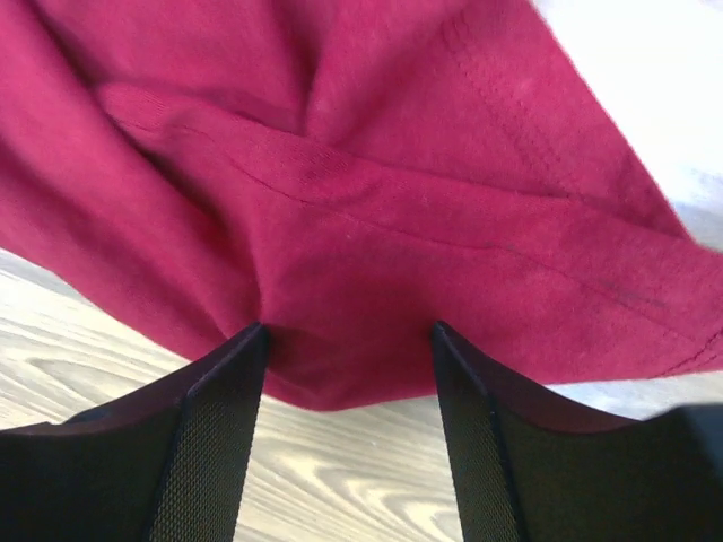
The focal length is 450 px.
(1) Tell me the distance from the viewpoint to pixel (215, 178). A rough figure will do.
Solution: Roughly 6 inches.
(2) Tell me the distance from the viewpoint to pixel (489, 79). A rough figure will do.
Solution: Roughly 5 inches.
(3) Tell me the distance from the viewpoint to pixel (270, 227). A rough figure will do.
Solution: Roughly 6 inches.
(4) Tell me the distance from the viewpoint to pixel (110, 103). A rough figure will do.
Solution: Roughly 5 inches.
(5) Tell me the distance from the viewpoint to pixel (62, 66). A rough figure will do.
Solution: Roughly 5 inches.
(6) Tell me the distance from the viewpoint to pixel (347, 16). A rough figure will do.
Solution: Roughly 5 inches.
